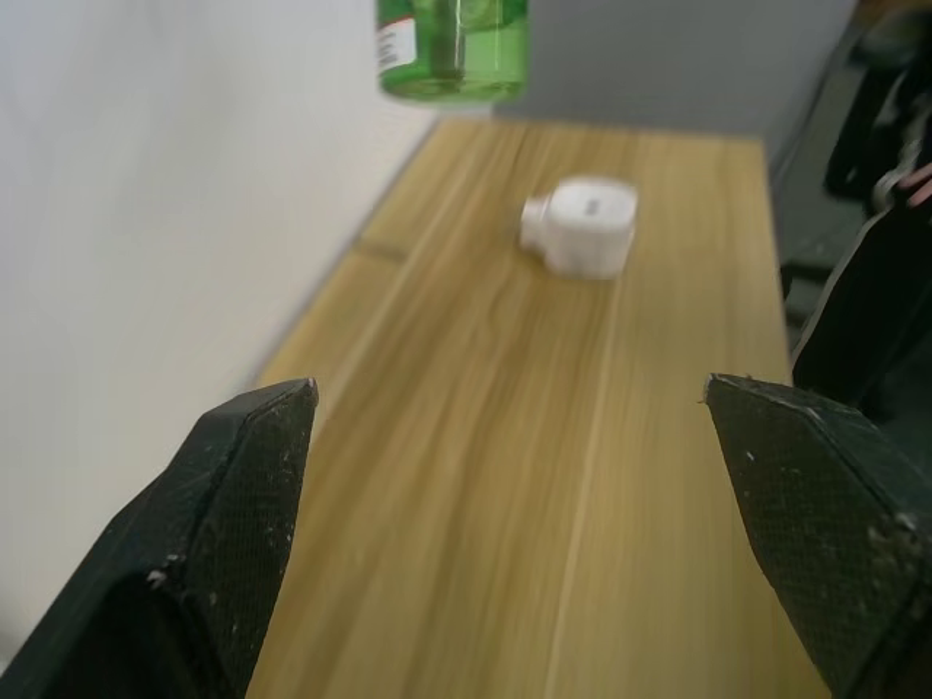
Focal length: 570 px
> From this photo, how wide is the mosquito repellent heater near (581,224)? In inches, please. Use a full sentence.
Side to side, the width of the mosquito repellent heater near (581,224) is about 3.2 inches.
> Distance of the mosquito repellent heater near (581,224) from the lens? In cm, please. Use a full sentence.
The estimated depth of the mosquito repellent heater near (581,224) from the camera is 37.8 centimetres.
